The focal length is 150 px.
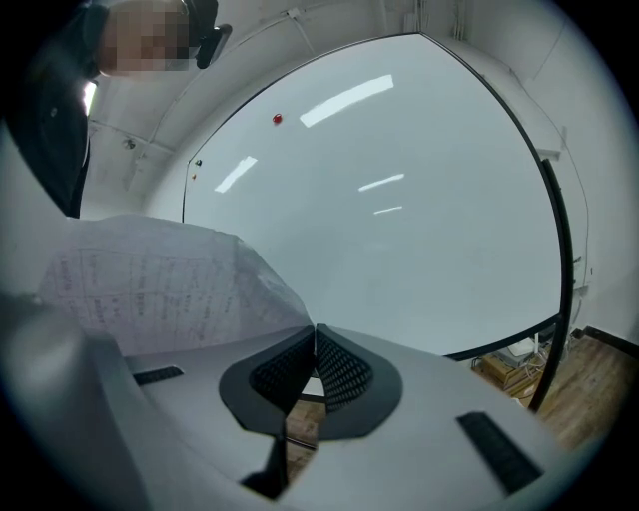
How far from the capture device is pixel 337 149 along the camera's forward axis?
0.921 ft

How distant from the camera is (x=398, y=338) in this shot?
0.242 metres

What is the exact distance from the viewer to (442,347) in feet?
0.676

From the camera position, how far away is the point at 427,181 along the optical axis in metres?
0.218

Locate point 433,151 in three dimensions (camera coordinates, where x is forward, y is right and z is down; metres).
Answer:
(0.207, 0.213, -0.192)

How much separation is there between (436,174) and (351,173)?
0.159 meters

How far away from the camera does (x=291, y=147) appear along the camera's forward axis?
0.325 meters

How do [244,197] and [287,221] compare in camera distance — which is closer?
[287,221]

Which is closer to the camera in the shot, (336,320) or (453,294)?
(453,294)

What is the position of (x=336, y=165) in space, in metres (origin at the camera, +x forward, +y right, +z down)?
(0.283, 0.037, -0.184)

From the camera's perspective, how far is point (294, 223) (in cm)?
32.6

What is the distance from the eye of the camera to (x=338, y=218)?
286 millimetres

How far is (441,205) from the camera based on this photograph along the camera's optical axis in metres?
0.210

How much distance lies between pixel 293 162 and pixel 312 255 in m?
0.226

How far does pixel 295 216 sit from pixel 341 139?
0.651 feet

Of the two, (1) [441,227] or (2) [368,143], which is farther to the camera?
(2) [368,143]

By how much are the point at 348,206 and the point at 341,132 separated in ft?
0.575
